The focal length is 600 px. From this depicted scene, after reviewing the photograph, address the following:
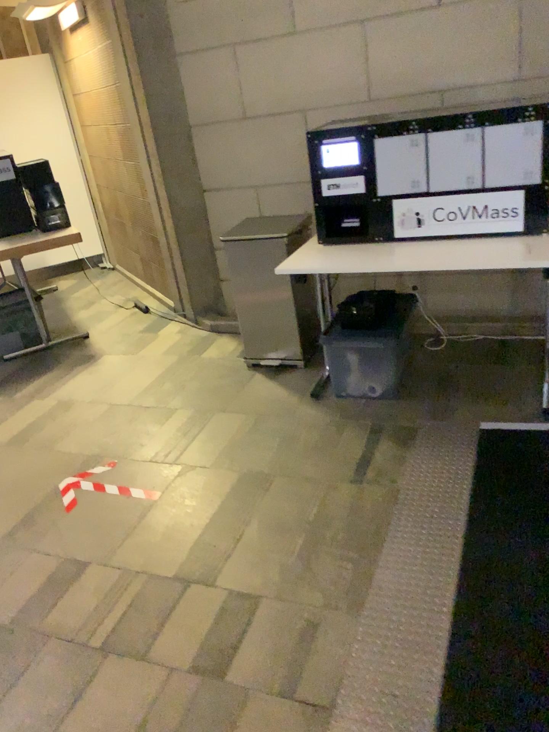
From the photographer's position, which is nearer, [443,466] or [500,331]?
[443,466]

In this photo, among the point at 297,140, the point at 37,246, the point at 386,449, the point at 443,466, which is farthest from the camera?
the point at 37,246

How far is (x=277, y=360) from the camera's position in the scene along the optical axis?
135 inches

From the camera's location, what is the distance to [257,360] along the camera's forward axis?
136 inches

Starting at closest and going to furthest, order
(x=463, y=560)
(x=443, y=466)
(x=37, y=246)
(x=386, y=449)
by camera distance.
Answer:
(x=463, y=560) < (x=443, y=466) < (x=386, y=449) < (x=37, y=246)

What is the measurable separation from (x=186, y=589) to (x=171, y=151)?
2.82 meters

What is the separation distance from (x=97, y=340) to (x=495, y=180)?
2835 mm

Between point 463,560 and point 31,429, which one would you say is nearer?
point 463,560

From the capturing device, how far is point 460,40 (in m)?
3.07

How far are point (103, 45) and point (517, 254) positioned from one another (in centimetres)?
313

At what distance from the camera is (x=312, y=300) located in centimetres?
368

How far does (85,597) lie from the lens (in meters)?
2.02

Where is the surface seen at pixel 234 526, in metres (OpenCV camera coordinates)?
(-0.14, 0.63, 2.25)

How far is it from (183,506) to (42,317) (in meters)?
2.81

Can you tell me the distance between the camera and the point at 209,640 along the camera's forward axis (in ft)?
5.89

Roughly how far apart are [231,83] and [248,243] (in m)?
1.10

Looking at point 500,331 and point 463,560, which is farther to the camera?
point 500,331

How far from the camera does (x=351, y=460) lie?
99.1 inches

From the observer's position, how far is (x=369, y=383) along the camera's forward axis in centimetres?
290

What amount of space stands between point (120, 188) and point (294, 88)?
1.98 m

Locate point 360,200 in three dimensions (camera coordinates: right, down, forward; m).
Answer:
(0.40, -0.72, 2.75)

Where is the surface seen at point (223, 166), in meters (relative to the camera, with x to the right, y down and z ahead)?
(-0.32, -1.22, 3.84)

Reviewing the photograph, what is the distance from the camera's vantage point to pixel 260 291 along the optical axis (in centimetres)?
328
